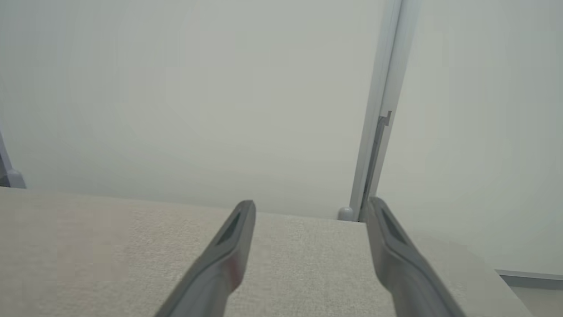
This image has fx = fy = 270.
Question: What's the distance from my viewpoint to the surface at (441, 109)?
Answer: 625 millimeters.

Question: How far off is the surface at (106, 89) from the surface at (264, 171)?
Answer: 428 millimeters.

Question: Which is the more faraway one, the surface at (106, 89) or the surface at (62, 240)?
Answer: The surface at (106, 89).

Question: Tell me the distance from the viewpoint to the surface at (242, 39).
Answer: 633 millimeters.

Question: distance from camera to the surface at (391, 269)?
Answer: 75 millimeters.

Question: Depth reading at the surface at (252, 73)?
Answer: 655 millimeters.

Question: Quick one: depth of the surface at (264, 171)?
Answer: 733 millimeters.

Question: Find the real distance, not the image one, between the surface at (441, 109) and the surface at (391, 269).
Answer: 667 millimeters.

